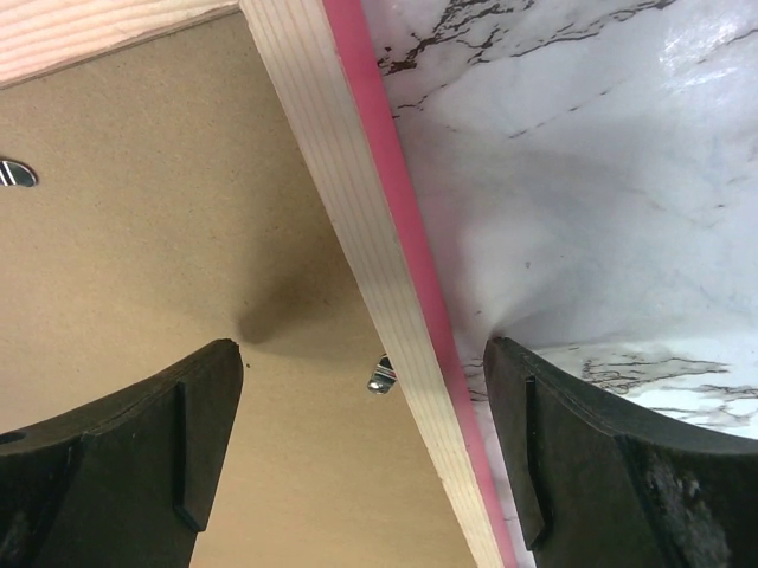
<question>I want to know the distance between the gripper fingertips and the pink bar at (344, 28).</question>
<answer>Approximately 92 mm</answer>
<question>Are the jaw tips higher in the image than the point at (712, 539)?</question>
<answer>Yes</answer>
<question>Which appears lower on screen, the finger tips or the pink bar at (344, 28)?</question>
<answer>The finger tips</answer>
